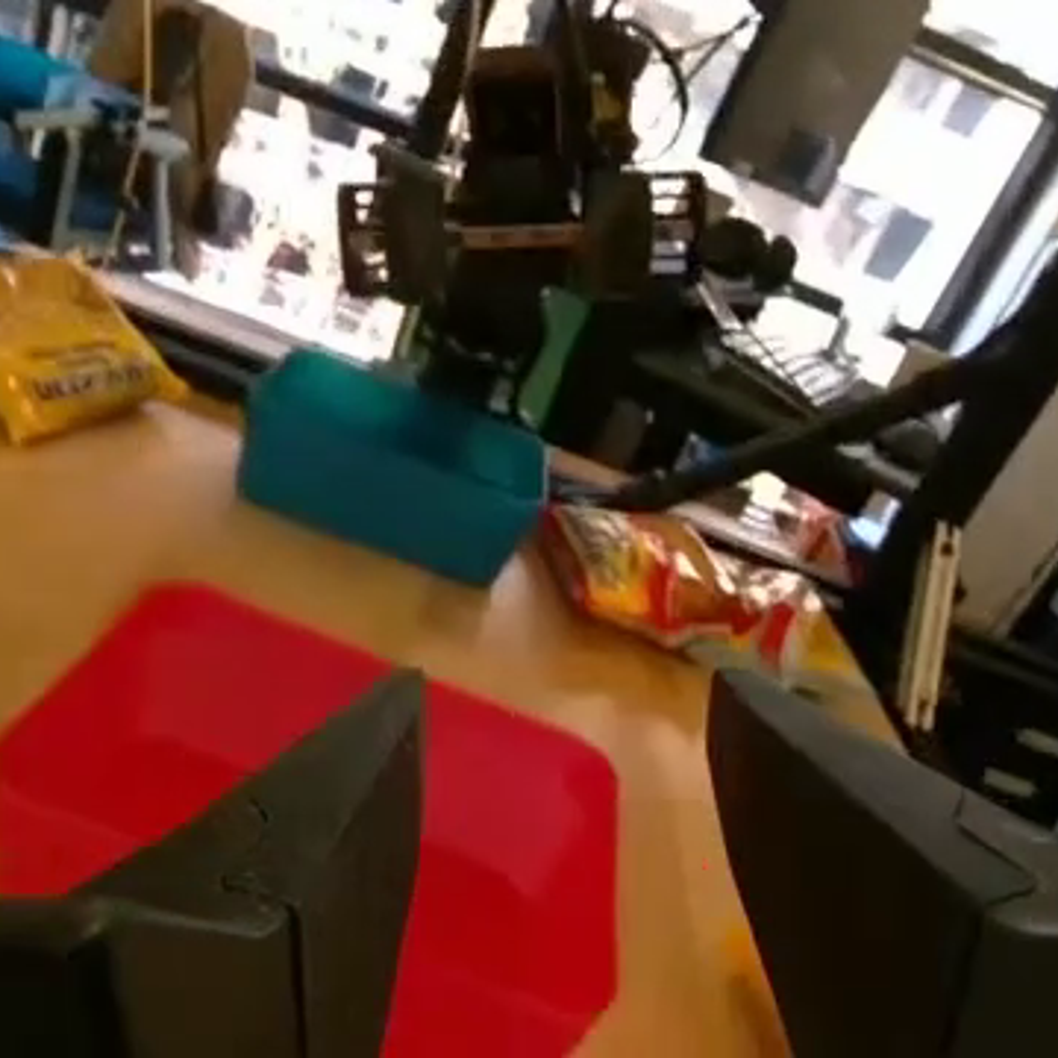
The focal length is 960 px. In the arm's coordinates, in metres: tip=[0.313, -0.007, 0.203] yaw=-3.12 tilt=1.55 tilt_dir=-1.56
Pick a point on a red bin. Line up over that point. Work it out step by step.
Red bin: at (180, 718)
Going straight down, the gripper lands: below the picture
Gap right in the picture ≈ -0.060 m
Gap up in the picture ≈ 0.212 m
Picture right, in the arm's axes = (cos(yaw), sin(yaw)) = (cos(-3.12), sin(-3.12)) = (-1.000, -0.022)
Picture up, in the arm's axes = (-sin(yaw), cos(yaw)) = (0.022, -1.000)
Move = gap right × picture right + gap up × picture up = -0.060 × (-1.000, -0.022) + 0.212 × (0.022, -1.000) = (0.065, -0.211) m
Goal = tip + move = (0.313, -0.007) + (0.065, -0.211) = (0.378, -0.218) m
Distance to move = √(0.065² + (-0.211)²) = 0.221 m
Lined up already (within 0.02 m)? 0.221 ≥ 0.02, so no
